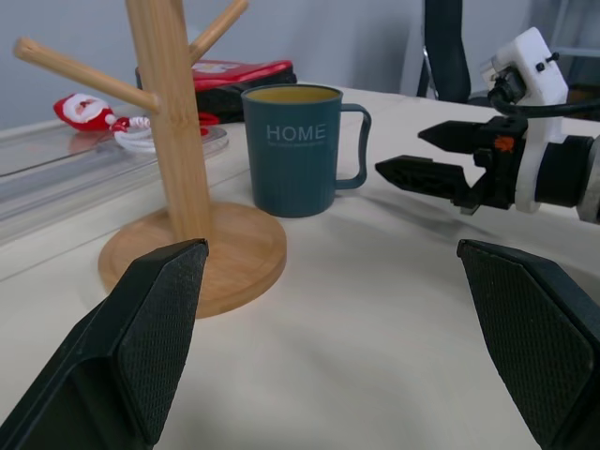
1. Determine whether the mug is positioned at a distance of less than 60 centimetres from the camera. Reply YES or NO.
YES
